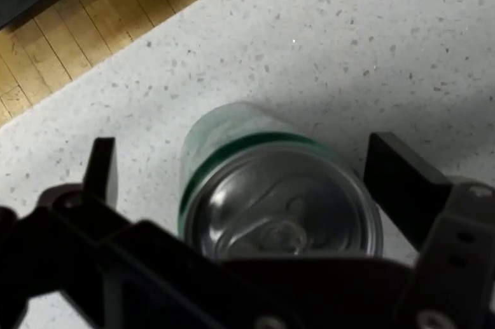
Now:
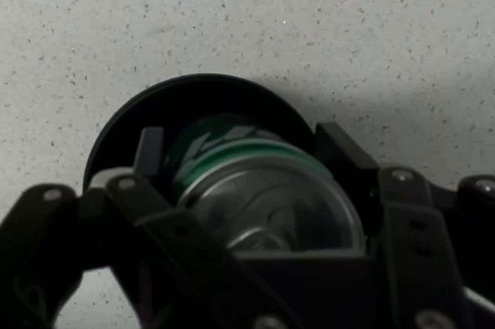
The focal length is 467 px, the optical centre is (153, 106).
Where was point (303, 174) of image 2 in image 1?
moved
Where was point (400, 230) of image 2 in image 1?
on the gripper
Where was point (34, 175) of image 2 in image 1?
out of view
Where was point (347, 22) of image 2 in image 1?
out of view
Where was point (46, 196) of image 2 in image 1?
on the gripper
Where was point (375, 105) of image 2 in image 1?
out of view
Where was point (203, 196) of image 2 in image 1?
moved
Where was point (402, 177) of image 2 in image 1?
on the gripper
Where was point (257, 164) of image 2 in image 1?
moved
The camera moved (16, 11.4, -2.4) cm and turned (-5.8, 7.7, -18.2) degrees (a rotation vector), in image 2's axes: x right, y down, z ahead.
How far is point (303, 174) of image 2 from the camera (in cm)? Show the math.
Same point in image 1: it moved, so can't triangulate
Depth by eye ~ 13.4 cm
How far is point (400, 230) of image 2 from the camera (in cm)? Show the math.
Same point in image 1: it moves with the camera, so can't triangulate
Depth by eye ~ 9.6 cm
